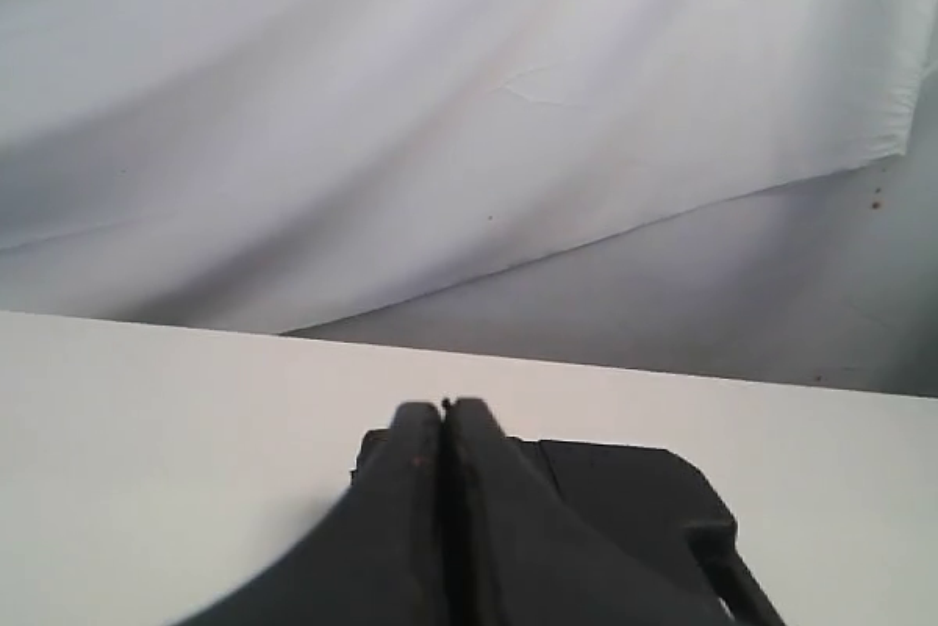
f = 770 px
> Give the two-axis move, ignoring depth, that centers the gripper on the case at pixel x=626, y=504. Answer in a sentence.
Lining the jaws up with the case at pixel x=626, y=504 requires a translation of 0.107 meters right and 0.201 meters down.
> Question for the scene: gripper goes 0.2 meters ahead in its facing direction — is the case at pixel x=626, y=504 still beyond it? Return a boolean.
True
